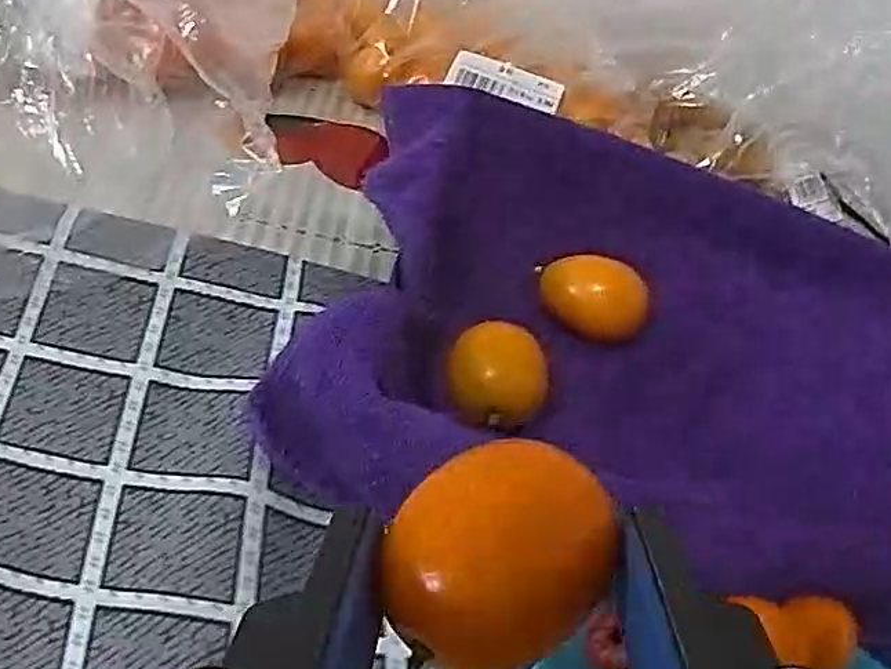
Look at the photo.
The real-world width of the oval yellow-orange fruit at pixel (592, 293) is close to 1.6 inches.
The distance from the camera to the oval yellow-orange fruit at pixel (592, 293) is 12.3 inches.
